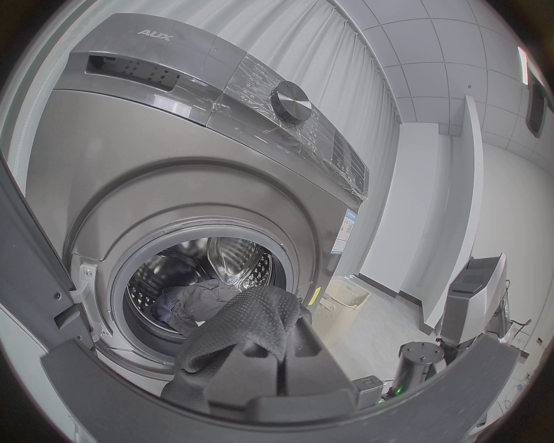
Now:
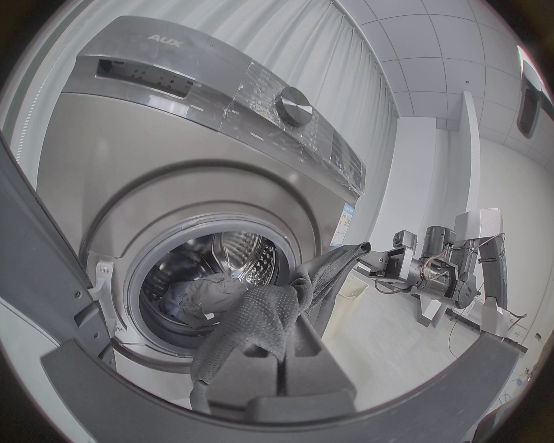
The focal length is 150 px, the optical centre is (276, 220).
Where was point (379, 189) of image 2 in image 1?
[381, 195]
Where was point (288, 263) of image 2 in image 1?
[285, 271]
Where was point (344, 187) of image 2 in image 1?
[346, 191]
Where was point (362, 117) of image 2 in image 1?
[365, 122]
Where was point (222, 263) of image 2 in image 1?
[219, 268]
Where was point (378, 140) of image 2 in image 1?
[380, 146]
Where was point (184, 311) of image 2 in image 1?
[175, 318]
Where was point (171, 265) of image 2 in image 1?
[166, 268]
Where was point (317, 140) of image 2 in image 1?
[317, 140]
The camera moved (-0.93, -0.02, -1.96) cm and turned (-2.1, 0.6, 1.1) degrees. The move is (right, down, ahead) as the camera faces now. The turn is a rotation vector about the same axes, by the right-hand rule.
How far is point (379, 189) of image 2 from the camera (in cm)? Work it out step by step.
Match in image 1: (381, 195)
Lens distortion: too large to triangulate
Depth ≈ 186.6 cm
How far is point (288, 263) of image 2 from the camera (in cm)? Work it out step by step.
Match in image 1: (285, 271)
Lens distortion: small
Without the rotation = (285, 271) rotated by (2.1, -0.6, -1.1) degrees = (284, 265)
Parallax in x = 284 - 288 = -4 px, too small to triangulate
Depth ≈ 28.6 cm
